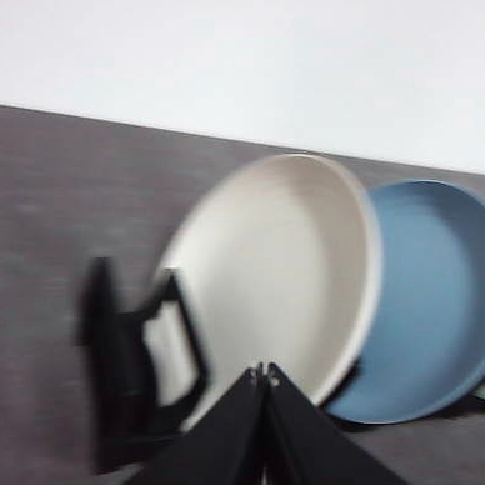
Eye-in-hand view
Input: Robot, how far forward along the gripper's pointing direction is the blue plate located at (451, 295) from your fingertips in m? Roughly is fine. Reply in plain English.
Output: 0.29 meters in the pointing direction.
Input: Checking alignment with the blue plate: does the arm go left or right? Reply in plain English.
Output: Right, I think.
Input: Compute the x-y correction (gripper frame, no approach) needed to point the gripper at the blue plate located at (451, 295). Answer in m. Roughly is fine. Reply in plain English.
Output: Move the gripper 0.15 meters to the right and 0.10 meters down.
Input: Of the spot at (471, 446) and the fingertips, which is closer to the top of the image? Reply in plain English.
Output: The fingertips are closer to the top edge than the spot at (471, 446).
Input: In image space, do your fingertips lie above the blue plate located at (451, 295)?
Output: No.
